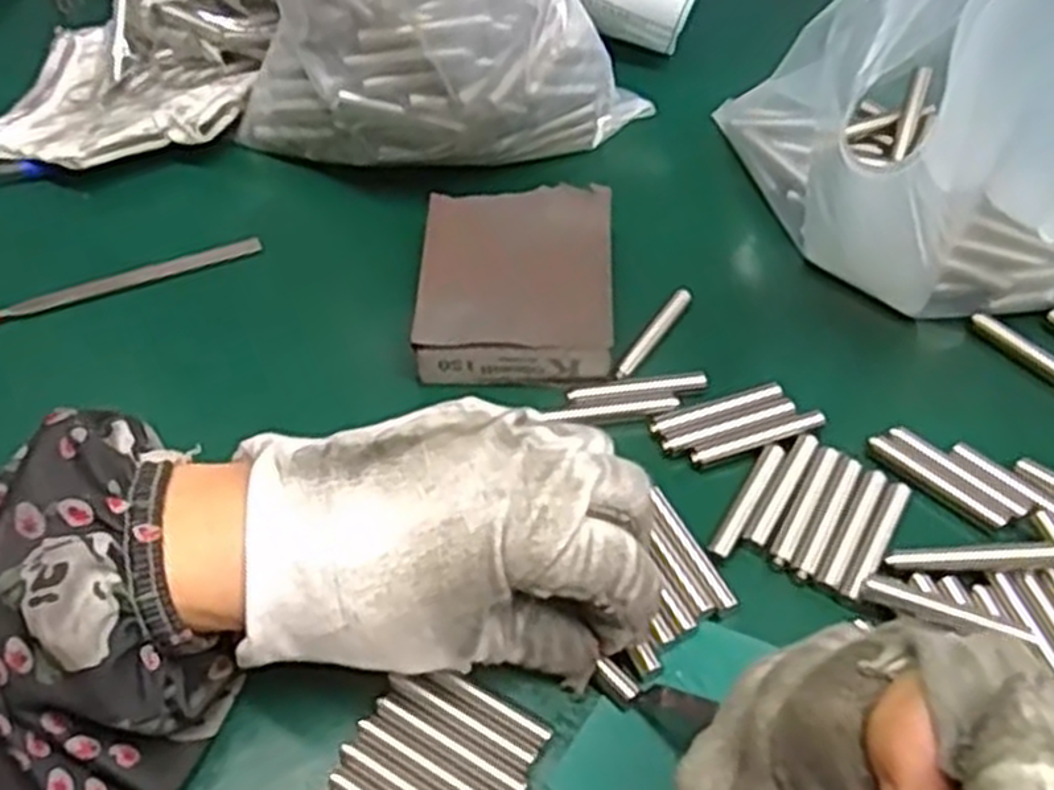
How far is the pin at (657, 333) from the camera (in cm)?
38.0
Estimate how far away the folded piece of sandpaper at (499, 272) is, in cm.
38.0
